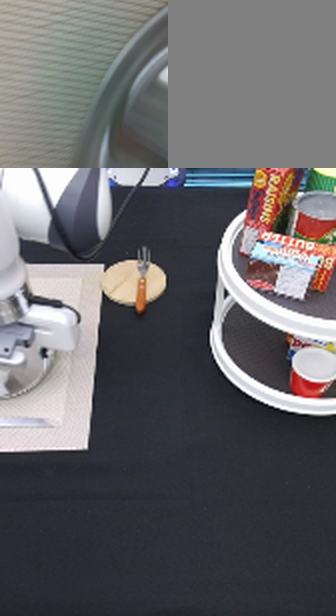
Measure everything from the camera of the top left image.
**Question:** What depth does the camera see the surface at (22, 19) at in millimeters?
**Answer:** 89

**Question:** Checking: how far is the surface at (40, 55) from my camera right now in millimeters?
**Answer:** 92

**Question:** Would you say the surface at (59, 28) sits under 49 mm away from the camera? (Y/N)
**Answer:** N

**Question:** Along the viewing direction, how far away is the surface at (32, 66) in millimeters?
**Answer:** 92

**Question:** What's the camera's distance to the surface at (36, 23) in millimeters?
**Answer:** 90

